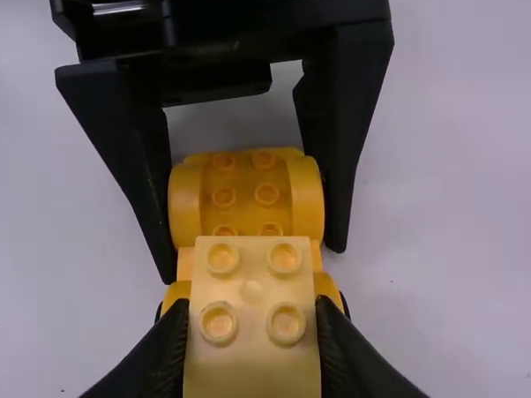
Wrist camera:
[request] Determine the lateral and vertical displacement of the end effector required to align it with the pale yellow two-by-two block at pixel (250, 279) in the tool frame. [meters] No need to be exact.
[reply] left: 0.00; up: 0.01
